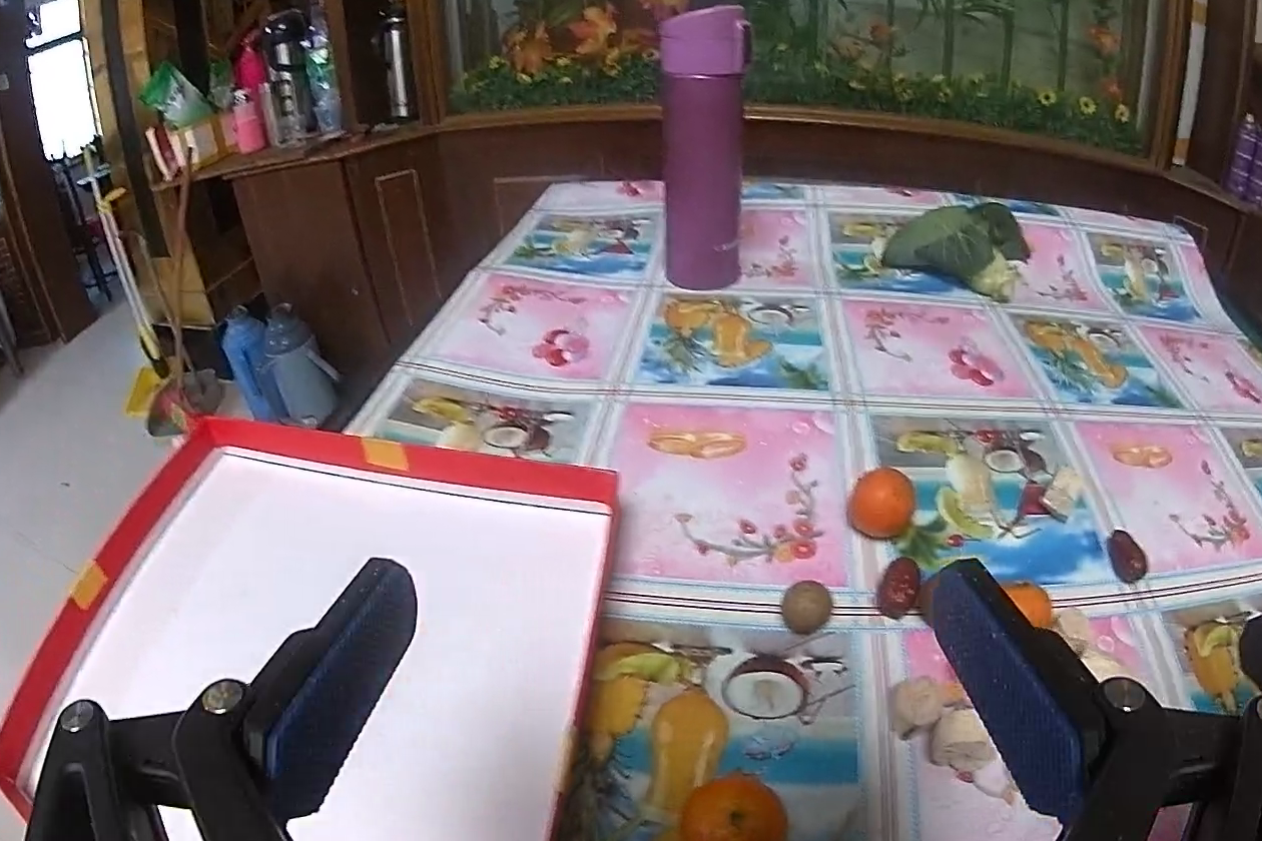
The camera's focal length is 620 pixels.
how far away is the tall purple flask from the camera in this shot
Answer in centimetres. Roughly is fine.
Answer: 39
I'd like the distance from the camera to the orange seen at (x=734, y=819). Answer in centimetres. Roughly is fine.
Answer: 15
Width of the tall purple flask please. Answer in centimetres. Roughly is fine.
Answer: 6
